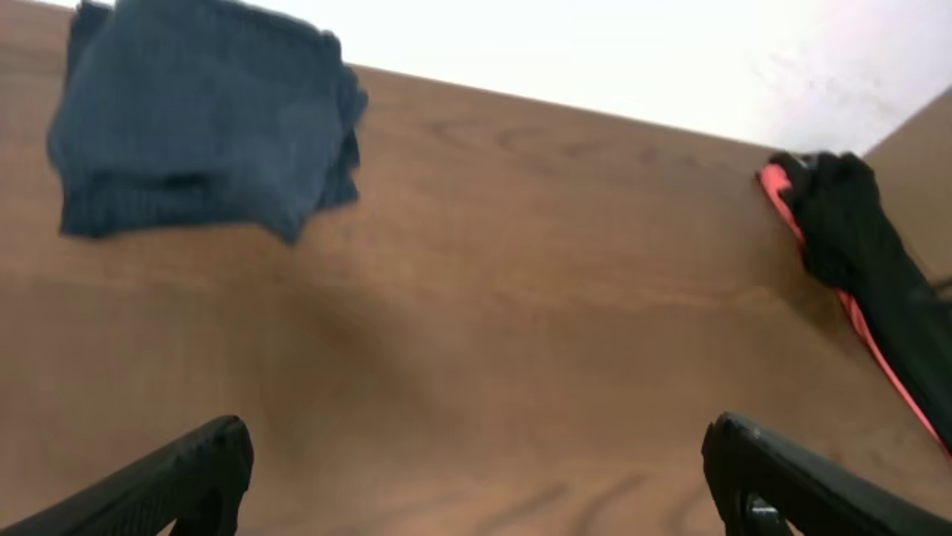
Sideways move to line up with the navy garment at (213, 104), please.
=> Close to 23.5 cm left.
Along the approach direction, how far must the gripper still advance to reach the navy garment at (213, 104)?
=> Roughly 37.1 cm.
